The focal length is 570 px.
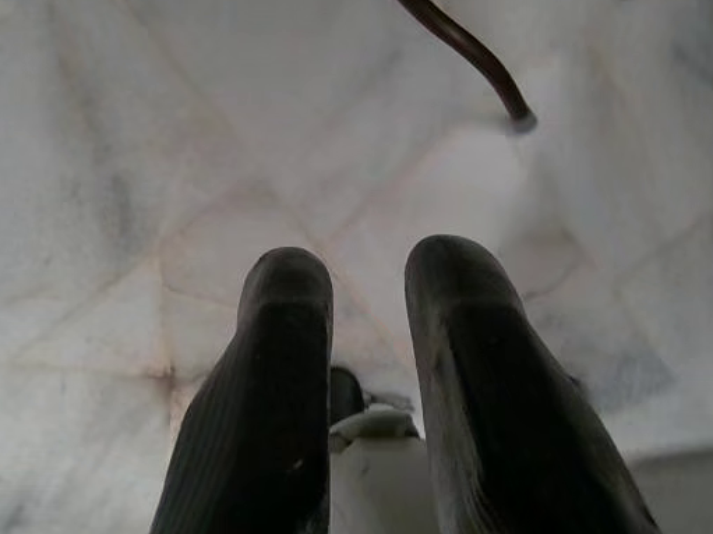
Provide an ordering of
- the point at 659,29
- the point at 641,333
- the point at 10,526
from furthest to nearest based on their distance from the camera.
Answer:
the point at 659,29 → the point at 641,333 → the point at 10,526

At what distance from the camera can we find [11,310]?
23.26 inches

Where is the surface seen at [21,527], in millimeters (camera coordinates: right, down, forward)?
(-350, 273, 588)

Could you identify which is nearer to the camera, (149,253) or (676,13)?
(149,253)

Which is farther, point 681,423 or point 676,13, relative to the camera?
point 676,13

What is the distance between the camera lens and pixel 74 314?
59.9 cm

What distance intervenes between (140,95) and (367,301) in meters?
0.343

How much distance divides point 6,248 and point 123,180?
14.3 centimetres

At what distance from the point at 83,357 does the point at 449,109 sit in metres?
0.496

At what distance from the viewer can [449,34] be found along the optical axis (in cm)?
56.1

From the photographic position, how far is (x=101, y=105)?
609 millimetres

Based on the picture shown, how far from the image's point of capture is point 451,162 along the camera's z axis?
26.20 inches

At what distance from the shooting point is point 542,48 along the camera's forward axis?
71.2cm

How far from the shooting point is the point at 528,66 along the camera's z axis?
2.292ft

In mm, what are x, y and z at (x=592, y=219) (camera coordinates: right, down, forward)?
(283, -57, 693)

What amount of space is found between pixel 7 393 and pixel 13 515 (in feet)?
0.413

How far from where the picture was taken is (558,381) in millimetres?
79
